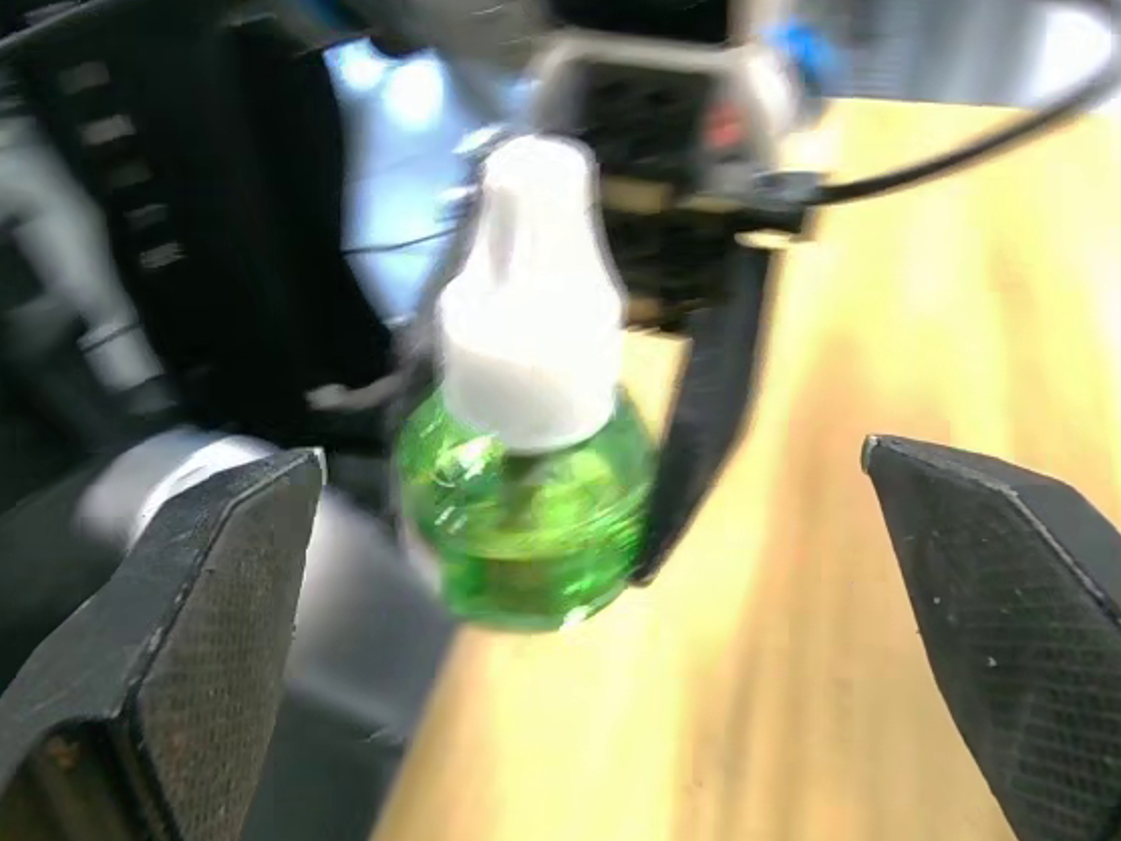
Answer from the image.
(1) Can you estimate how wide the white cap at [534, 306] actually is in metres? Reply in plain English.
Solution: Best guess: 0.025 metres.
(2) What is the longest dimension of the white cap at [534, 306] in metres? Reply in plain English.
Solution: 0.044 metres.
